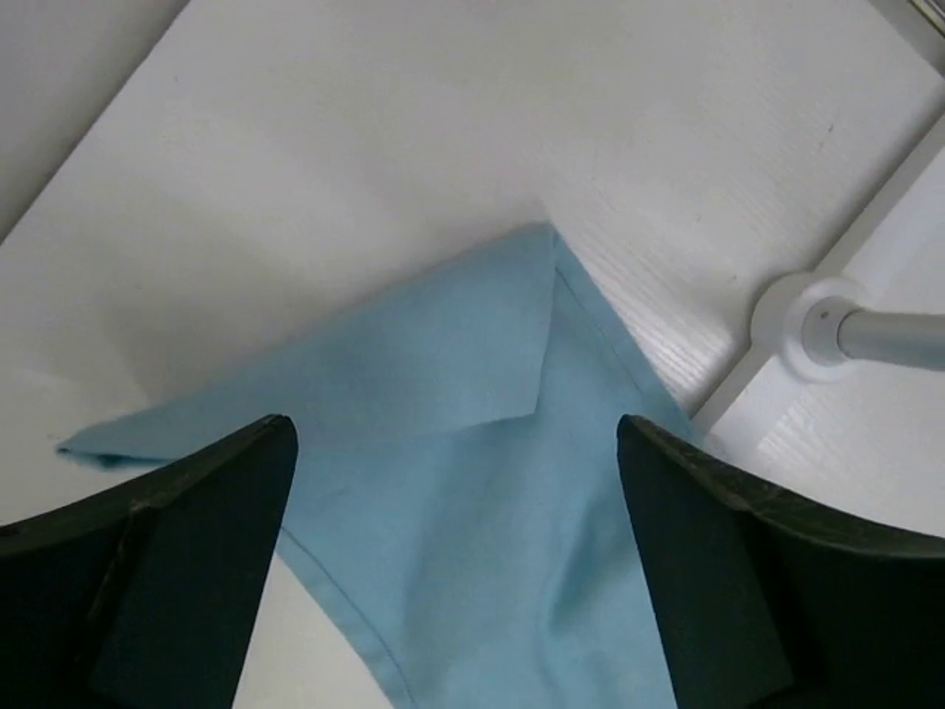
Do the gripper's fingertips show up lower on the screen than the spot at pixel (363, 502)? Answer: no
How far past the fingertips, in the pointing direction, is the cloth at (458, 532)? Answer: 44 mm
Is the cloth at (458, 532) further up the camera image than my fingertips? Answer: no
